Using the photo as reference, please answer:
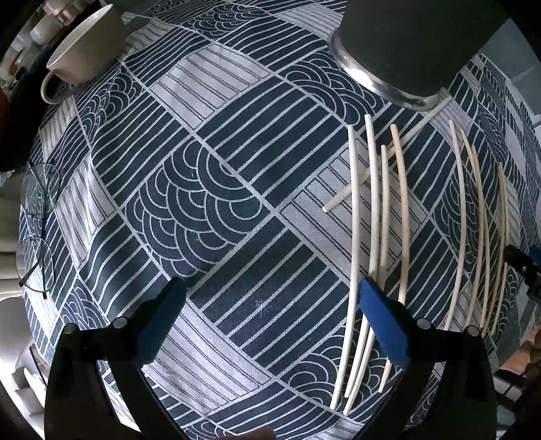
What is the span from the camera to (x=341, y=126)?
124mm

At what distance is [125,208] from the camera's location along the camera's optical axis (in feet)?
0.39

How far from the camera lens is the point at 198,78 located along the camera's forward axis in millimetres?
130

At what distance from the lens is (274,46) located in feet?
0.44

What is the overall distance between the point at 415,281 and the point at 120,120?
255 mm

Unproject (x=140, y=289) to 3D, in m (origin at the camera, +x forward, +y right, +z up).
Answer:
(0.113, -0.085, -0.045)

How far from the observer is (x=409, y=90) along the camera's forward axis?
0.374 ft

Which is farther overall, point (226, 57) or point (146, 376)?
point (226, 57)

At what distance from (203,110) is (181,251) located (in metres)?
0.10

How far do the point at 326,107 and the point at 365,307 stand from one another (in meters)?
0.13

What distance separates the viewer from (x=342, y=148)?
4.83 inches

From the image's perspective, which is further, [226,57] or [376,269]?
[226,57]

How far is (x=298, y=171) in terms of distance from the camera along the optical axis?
121 mm

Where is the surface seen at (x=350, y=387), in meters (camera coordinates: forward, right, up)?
(0.103, 0.056, -0.116)

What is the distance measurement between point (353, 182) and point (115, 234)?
6.36 inches

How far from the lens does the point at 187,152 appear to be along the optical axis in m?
0.12

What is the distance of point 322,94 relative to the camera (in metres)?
0.13

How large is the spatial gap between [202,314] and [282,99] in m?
0.15

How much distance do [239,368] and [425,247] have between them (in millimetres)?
148

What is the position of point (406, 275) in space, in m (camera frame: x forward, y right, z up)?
(0.111, 0.087, -0.035)
